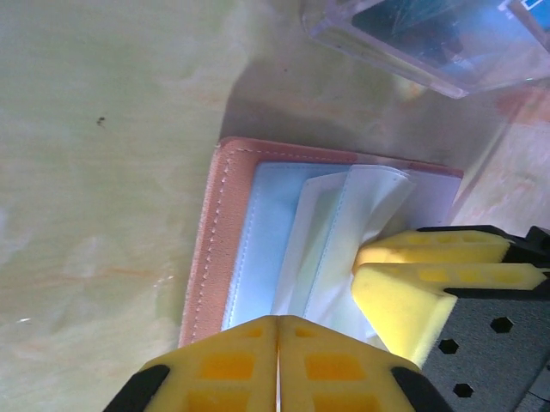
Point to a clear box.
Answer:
(430,43)

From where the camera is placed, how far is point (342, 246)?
0.140 m

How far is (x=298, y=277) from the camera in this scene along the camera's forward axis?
0.425ft

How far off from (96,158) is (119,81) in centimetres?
1.7

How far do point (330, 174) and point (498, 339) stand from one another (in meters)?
0.075

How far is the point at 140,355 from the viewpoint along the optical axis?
0.338 ft

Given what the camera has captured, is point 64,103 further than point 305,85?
No

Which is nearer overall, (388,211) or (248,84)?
(248,84)

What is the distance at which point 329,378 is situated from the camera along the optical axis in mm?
70

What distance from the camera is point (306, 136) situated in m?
0.111

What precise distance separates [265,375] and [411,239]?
0.119 meters

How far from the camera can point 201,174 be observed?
0.302ft

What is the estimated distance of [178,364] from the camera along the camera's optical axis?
0.213ft

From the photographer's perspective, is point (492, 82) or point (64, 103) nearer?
point (64, 103)

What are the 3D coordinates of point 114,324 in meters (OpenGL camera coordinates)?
(-0.045, -0.033, -0.093)

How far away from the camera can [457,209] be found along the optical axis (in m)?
0.219

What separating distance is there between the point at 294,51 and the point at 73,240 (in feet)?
0.250

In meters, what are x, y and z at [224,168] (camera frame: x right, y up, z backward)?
(-0.014, 0.010, -0.093)
